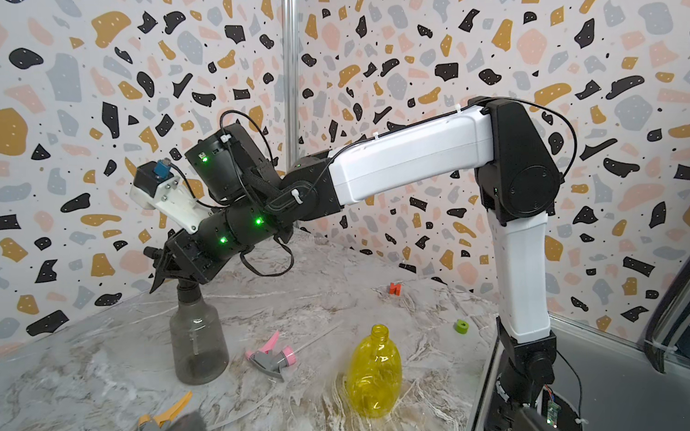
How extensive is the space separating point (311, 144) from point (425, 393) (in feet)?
2.469

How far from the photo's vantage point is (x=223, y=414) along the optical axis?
0.453m

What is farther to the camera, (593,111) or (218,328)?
(593,111)

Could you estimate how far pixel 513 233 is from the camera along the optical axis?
381 millimetres

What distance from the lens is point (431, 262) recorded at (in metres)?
0.880

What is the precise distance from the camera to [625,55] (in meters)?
0.572

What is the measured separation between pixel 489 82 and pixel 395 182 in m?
0.497

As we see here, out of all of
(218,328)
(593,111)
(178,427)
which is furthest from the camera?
(593,111)

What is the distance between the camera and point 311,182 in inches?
13.84

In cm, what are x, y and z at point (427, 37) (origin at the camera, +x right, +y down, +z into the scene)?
(19.4, -38.1, 75.6)

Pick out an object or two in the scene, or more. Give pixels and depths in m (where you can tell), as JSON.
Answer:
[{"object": "grey-and-pink nozzle", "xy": [270, 356], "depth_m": 0.542}, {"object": "green ring", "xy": [462, 326]}, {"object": "yellow bottle", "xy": [374, 370], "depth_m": 0.442}, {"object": "smoky grey bottle", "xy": [200, 342], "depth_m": 0.478}, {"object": "black nozzle", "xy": [163, 255], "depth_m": 0.423}, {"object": "grey-and-orange nozzle", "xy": [163, 415], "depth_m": 0.431}]

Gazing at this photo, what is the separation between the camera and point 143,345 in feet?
1.858

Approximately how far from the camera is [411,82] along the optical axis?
0.800 m

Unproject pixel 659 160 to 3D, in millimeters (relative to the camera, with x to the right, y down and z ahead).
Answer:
(595, -97, 570)

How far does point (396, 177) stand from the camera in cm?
35.6

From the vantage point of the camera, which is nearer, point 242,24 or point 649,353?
point 649,353

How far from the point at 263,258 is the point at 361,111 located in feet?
1.538

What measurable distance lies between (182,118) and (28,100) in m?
0.245
